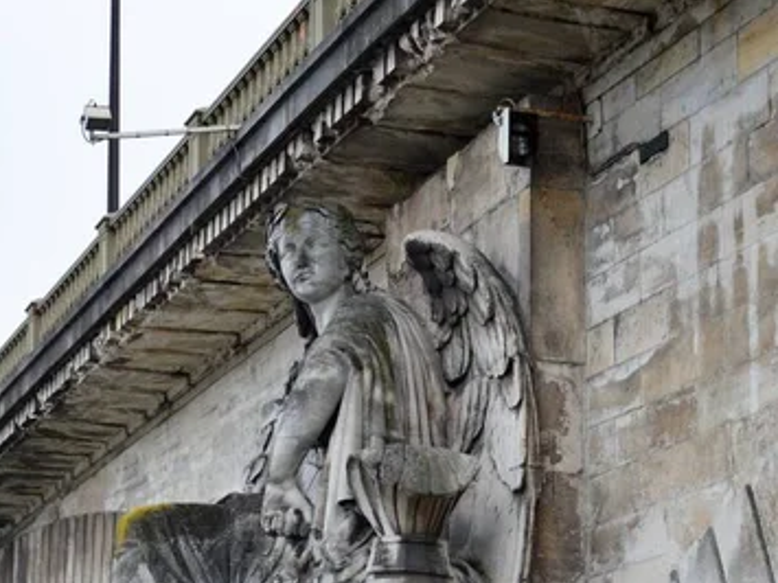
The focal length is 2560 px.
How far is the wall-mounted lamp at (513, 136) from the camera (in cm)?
1064.1
